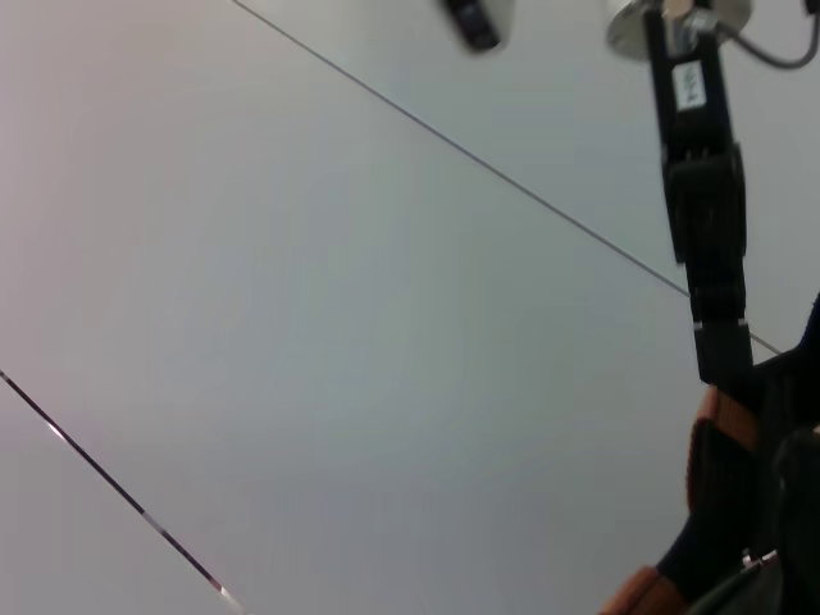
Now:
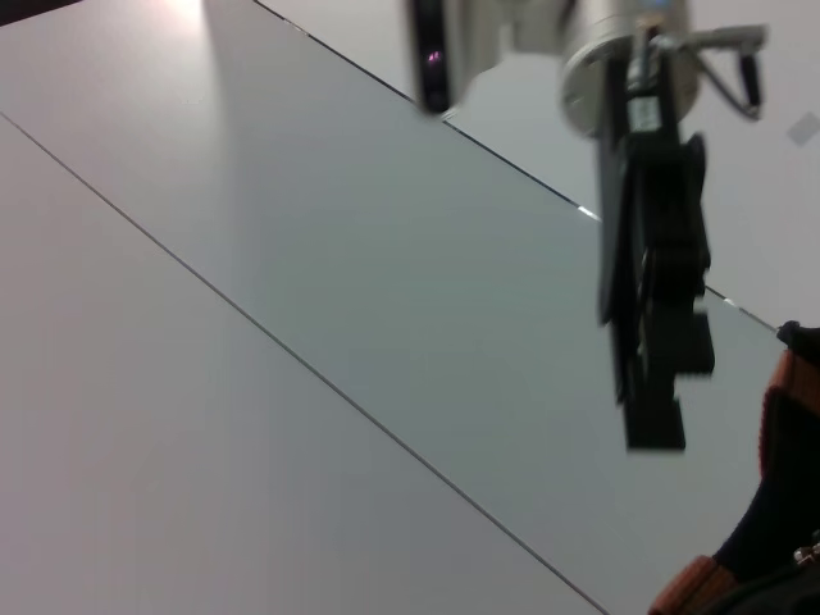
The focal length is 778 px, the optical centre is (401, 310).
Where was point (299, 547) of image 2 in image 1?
[463, 307]
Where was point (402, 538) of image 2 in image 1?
[561, 293]
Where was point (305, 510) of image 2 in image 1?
[465, 274]
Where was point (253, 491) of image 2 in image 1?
[414, 261]
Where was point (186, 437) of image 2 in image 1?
[345, 217]
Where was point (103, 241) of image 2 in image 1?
[236, 38]
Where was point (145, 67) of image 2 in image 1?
out of view
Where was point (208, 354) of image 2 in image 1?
[353, 138]
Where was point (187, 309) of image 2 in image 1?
[327, 96]
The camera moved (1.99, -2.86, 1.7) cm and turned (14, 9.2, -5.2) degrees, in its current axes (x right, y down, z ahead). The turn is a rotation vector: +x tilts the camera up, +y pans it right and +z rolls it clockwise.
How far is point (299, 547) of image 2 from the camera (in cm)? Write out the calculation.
In image 1: (463, 307)
Lens distortion: small
Corrected for the turn = (463, 307) rotated by (-14, -9.2, 5.2) degrees = (328, 501)
Parallax in y = 501 - 547 = -46 px
Pixels from centre = 501 - 310 = 191 px
Depth = (focal length * move down - pixels from centre * move ahead) / parallax = (778 * (-2.86) - 191 * 1.7) / (-46) = (-2225.08 - 324.7) / (-46) = -2549.78 / (-46) = 55.4 cm
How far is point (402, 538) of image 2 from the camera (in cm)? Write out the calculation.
In image 1: (561, 293)
Lens distortion: small
Corrected for the turn = (561, 293) rotated by (-14, -9.2, 5.2) degrees = (428, 494)
Parallax in y = 494 - 538 = -44 px
Pixels from centre = 494 - 310 = 184 px
Depth = (focal length * move down - pixels from centre * move ahead) / parallax = (778 * (-2.86) - 184 * 1.7) / (-44) = (-2225.08 - 312.8) / (-44) = -2537.88 / (-44) = 57.7 cm
